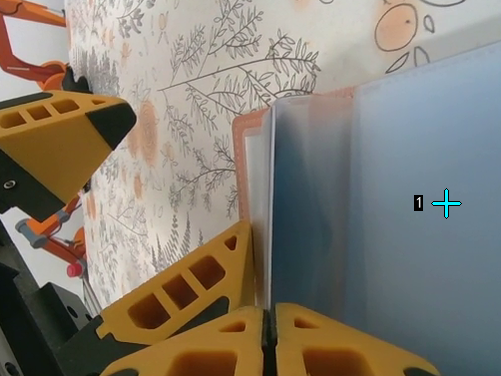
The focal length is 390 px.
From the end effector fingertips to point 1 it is 4.9 centimetres.
